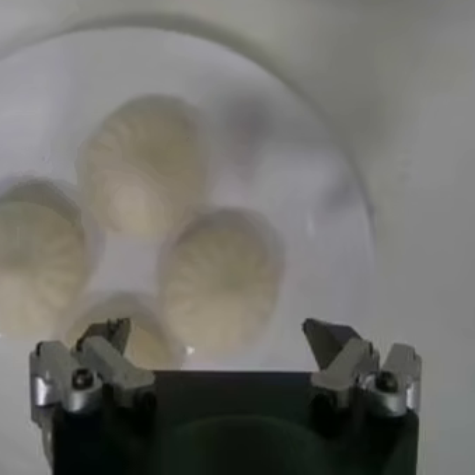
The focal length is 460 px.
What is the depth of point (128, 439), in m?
0.13
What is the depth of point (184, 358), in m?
0.30
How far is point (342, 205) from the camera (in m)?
0.32
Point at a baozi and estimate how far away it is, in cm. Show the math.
Location: (143, 163)
Opposite edges: (142, 97), (142, 238)
Size in pixels = 238 - 97 = 141 px
Actual size ~ 9.1 cm
Distance from the camera = focal length * actual size / size in pixels = 460 * 9.1 / 141 = 29.7 cm
